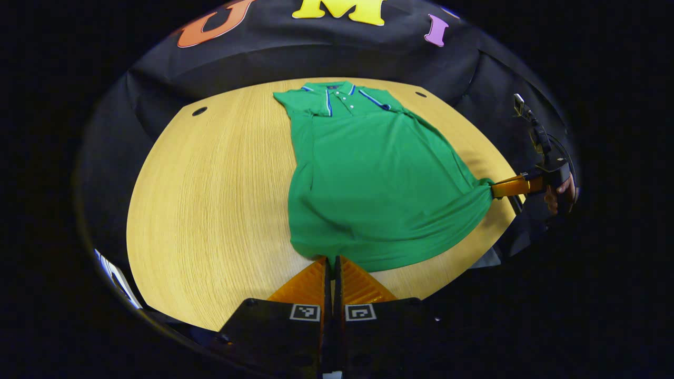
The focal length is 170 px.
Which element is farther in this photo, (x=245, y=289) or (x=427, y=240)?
(x=427, y=240)

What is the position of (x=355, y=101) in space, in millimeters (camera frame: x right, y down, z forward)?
(26, -139, 195)

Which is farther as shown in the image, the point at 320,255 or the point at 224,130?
the point at 224,130

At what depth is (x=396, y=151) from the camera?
14.9cm

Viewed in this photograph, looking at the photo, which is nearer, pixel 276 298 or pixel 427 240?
pixel 276 298

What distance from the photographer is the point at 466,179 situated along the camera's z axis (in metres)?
0.141

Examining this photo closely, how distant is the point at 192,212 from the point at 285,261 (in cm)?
9.1

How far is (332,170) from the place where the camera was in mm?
130

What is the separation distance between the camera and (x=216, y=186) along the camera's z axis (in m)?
0.114

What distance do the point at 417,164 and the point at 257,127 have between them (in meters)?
0.168

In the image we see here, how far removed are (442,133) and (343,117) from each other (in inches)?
5.53

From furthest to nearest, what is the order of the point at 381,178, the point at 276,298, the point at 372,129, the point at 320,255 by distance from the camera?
the point at 372,129
the point at 381,178
the point at 320,255
the point at 276,298

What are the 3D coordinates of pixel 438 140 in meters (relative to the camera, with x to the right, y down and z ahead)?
(0.126, -0.072, 0.169)

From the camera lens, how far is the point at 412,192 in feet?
0.417

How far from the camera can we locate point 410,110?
0.679 feet

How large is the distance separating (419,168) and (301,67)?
0.918 feet

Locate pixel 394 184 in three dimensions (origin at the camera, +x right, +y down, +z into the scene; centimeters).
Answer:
(4.7, -0.7, 12.9)

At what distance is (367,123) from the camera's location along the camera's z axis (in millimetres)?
168

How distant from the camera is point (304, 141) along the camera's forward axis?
144mm

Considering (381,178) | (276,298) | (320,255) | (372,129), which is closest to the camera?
(276,298)

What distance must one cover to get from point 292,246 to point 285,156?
0.273ft

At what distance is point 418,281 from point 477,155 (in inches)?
8.68

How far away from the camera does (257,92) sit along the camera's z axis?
200 mm
